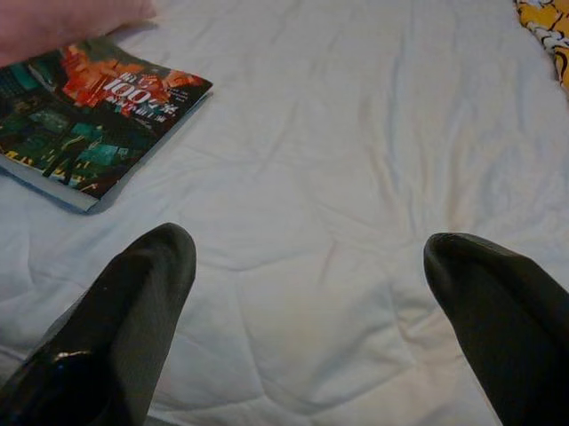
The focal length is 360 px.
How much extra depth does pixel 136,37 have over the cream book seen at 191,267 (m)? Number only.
not in the image
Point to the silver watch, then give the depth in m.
silver watch not found
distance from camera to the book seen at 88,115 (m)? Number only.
0.344
